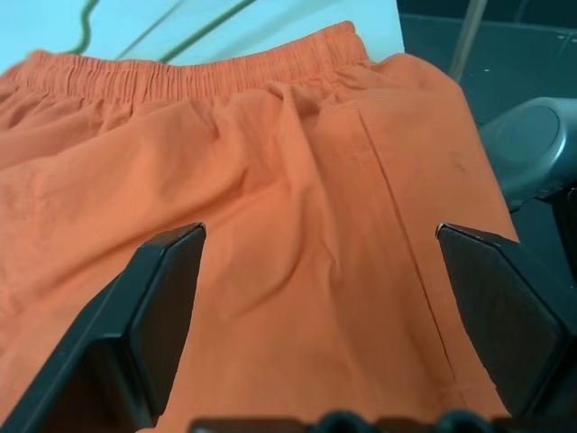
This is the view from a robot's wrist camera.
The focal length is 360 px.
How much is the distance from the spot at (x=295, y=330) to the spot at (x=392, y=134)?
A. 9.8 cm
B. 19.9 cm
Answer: A
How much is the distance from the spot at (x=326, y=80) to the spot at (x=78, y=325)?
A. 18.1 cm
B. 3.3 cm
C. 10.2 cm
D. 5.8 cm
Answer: A
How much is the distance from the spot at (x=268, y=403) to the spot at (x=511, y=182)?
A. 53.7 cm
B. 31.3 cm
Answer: B
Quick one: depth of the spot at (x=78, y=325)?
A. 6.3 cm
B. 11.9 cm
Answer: A
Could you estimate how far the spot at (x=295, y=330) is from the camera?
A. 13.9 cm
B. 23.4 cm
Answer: A
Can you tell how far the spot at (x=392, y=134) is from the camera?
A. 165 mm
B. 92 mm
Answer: A
